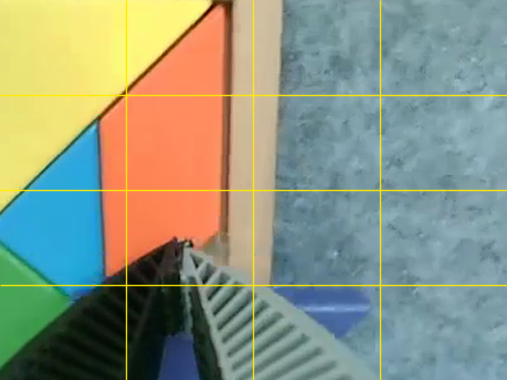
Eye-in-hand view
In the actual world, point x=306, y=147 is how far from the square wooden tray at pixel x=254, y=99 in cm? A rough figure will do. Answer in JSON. {"value_cm": 2}
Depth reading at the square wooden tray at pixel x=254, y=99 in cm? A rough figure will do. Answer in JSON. {"value_cm": 12}
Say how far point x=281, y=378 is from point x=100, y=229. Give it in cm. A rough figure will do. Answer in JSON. {"value_cm": 5}
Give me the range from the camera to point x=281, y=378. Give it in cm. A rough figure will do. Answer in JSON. {"value_cm": 9}
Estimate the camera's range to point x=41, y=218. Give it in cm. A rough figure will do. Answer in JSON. {"value_cm": 12}
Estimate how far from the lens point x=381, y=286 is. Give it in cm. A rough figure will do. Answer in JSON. {"value_cm": 15}
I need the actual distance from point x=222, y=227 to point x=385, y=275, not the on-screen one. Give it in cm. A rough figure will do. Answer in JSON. {"value_cm": 4}
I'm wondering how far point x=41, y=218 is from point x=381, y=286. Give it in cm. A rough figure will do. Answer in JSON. {"value_cm": 8}
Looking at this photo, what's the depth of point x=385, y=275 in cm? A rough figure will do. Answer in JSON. {"value_cm": 15}
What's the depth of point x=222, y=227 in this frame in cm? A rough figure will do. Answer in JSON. {"value_cm": 13}
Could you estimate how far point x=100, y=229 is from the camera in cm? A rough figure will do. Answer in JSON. {"value_cm": 12}
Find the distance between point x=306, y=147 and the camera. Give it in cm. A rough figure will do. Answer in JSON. {"value_cm": 13}
